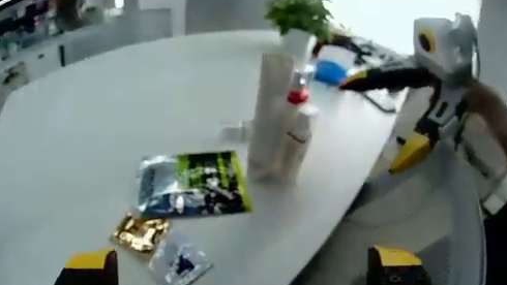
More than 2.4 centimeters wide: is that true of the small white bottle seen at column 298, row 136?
yes
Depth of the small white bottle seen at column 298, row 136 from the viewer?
27.5 centimeters.
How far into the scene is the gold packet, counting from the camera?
The depth is 24.1 centimeters.
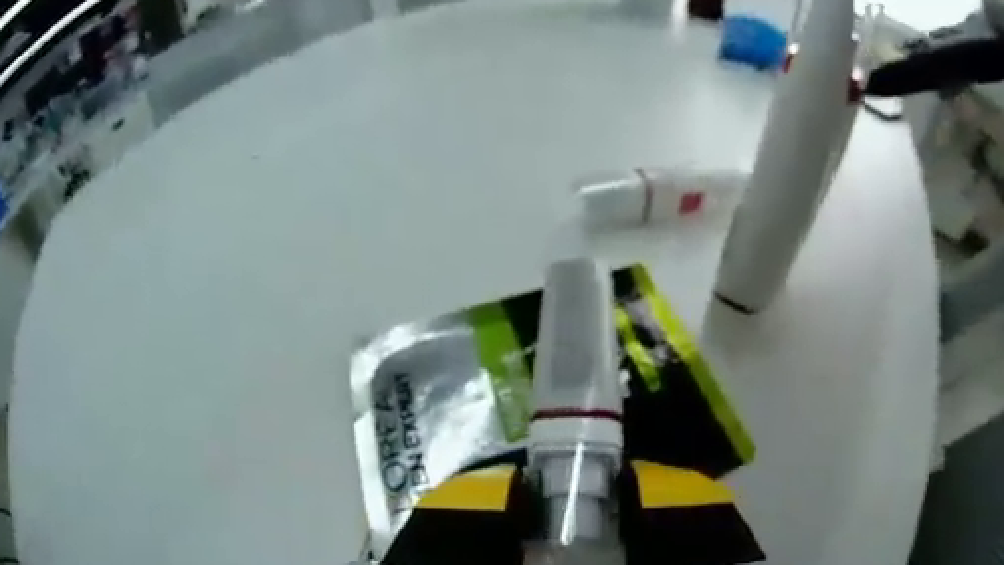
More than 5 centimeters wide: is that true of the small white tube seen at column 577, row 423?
no
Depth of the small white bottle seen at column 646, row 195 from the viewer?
24.0 centimeters.
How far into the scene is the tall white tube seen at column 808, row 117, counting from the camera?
The depth is 10.2 centimeters.
